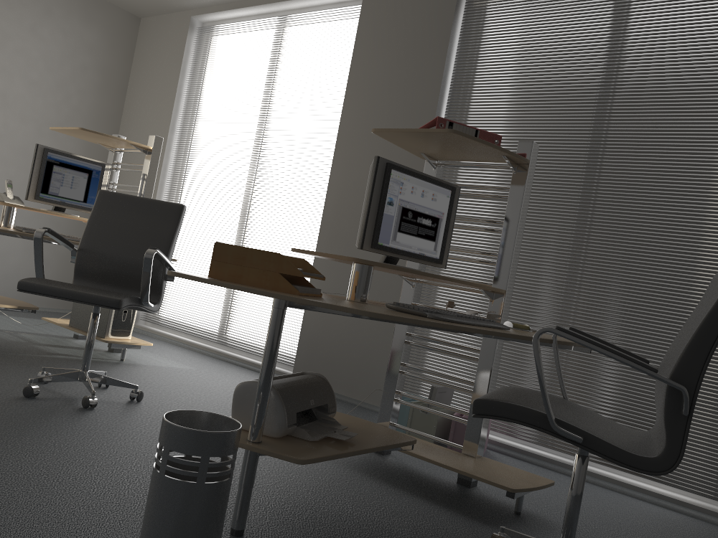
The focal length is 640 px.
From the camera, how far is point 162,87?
5971 mm

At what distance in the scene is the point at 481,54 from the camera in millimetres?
4104

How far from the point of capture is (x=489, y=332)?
200 centimetres

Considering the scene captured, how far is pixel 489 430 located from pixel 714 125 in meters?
2.00

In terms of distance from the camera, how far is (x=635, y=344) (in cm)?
335

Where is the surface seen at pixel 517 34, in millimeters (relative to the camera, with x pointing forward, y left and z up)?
(3983, -989, 1469)

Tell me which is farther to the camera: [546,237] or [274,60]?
[274,60]

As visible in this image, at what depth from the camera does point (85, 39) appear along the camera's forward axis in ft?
19.4

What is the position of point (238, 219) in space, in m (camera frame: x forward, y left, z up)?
(5.41, 1.03, 0.42)

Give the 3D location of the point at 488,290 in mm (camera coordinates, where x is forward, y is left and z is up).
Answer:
(2806, -571, -96)

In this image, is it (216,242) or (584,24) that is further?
(584,24)

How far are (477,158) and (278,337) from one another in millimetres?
1455

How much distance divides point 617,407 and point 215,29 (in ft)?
15.0

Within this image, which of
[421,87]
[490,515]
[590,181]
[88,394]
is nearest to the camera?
[490,515]

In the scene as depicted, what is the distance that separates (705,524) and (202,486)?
249 centimetres

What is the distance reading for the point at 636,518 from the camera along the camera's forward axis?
283 cm

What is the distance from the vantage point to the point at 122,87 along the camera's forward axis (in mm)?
6266

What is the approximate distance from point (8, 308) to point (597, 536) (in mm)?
3458

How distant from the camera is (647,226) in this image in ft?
11.1

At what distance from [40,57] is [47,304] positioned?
223 cm

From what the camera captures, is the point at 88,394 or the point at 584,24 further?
the point at 584,24

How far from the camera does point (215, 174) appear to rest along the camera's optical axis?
5.65 meters

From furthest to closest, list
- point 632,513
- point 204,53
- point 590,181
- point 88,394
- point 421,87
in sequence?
point 204,53 > point 421,87 > point 590,181 > point 88,394 > point 632,513
